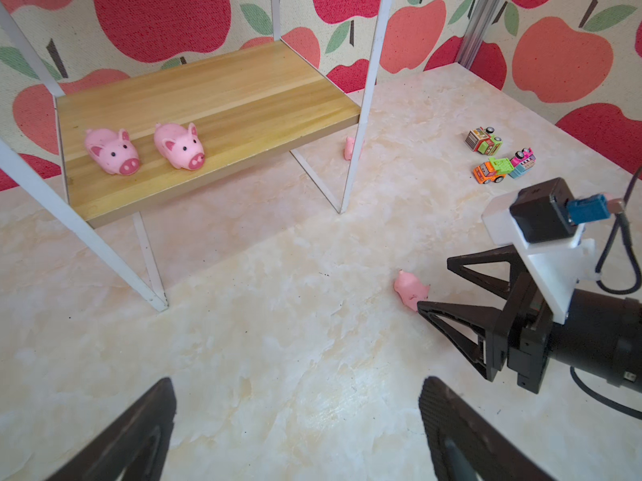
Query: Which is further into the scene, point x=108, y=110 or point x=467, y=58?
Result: point x=467, y=58
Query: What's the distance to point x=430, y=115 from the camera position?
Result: 23.3 inches
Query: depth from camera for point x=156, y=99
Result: 11.3 inches
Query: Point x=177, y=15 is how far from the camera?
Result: 15.2 inches
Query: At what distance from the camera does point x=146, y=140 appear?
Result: 9.9 inches
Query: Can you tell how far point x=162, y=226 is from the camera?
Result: 15.4 inches
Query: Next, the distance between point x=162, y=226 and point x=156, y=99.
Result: 6.9 inches
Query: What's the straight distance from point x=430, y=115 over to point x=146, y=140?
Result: 21.7 inches
